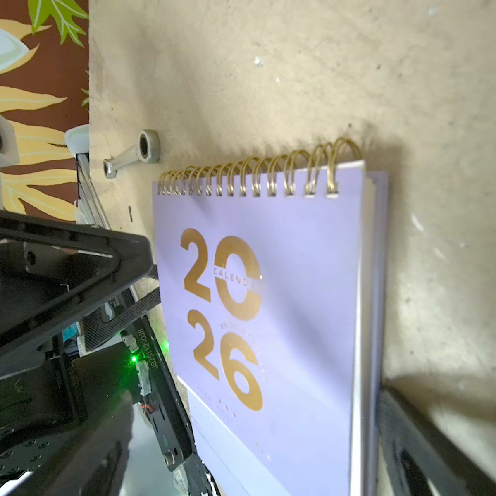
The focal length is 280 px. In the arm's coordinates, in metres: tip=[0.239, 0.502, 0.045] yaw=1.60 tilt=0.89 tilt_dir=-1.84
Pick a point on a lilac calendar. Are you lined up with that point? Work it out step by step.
Lilac calendar: pixel (270, 310)
Going straight down, the gripper lands at: (297, 377)
Gap right in the picture ≈ -0.013 m
Gap up in the picture ≈ 0.021 m
Picture right, in the arm's axes = (cos(yaw), sin(yaw)) = (cos(1.60), sin(1.60)) = (-0.029, 1.000)
Picture up, in the arm's axes = (-sin(yaw), cos(yaw)) = (-1.000, -0.029)
Move = gap right · picture right + gap up · picture up = -0.013 · (-0.029, 1.000) + 0.021 · (-1.000, -0.029) = (-0.021, -0.014) m
New position = tip + move = (0.239, 0.502) + (-0.021, -0.014) = (0.218, 0.488) m
Distance to move = √((-0.021)² + (-0.014)²) = 0.025 m
Lined up (within 0.02 m)? 0.025 ≥ 0.02, so no
